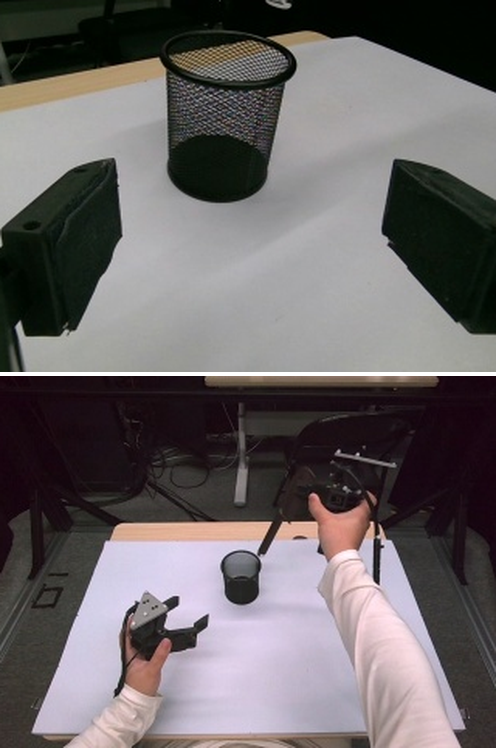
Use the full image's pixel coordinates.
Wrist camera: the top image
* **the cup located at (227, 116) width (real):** 8 cm
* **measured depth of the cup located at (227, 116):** 22 cm
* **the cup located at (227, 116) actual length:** 13 cm
